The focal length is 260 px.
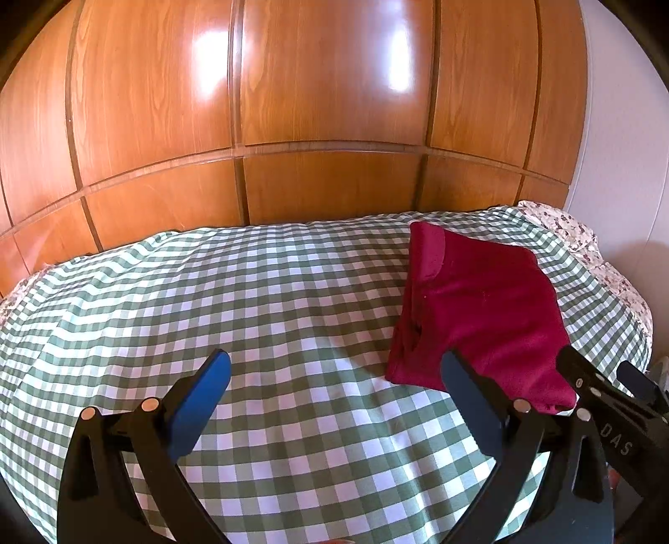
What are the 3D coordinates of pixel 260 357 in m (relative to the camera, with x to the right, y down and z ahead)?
(-0.075, 0.077, 0.250)

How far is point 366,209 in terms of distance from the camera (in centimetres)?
57.8

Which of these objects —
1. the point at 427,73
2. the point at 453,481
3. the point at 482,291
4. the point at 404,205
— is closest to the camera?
the point at 453,481

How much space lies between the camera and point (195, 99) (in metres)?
0.34

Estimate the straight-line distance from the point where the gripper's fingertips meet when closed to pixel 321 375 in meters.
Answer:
0.12

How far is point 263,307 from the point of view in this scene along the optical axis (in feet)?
0.99

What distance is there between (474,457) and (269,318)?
0.26m

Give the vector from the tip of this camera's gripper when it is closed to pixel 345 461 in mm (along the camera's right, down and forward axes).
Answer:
(10, 110, 42)

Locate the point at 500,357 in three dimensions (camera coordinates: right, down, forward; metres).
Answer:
(0.137, 0.062, 0.173)

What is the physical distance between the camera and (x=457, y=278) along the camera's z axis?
25.6 centimetres

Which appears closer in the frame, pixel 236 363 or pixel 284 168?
pixel 236 363

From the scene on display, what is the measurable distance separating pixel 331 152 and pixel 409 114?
0.19 metres

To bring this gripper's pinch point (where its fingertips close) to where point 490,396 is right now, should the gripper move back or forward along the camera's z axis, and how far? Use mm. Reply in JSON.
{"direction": "back", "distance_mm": 66}

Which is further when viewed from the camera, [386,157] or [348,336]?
[386,157]

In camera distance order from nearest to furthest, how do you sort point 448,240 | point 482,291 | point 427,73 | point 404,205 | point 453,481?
point 453,481
point 482,291
point 448,240
point 427,73
point 404,205

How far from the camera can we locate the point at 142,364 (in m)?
0.23

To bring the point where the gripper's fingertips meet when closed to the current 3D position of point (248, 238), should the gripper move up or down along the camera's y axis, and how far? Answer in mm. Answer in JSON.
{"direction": "up", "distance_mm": 113}

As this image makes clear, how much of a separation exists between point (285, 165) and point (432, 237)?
331 millimetres

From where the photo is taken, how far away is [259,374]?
234mm

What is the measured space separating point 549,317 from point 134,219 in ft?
2.43

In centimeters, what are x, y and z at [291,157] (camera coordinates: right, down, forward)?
(-8.4, -24.8, 46.7)

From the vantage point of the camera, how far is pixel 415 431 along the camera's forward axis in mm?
193

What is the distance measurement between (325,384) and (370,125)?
48.2 centimetres

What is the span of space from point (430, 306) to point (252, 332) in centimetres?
18.8

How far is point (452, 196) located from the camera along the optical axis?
606mm

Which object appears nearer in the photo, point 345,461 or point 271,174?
point 345,461

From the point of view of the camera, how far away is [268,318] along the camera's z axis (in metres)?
0.29
